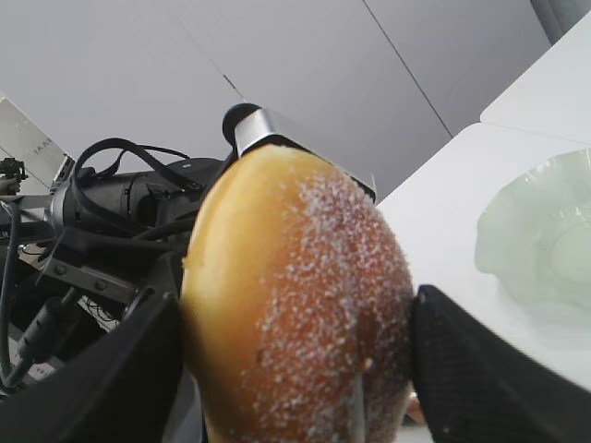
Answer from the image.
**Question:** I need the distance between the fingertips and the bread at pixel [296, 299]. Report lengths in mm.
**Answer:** 21 mm

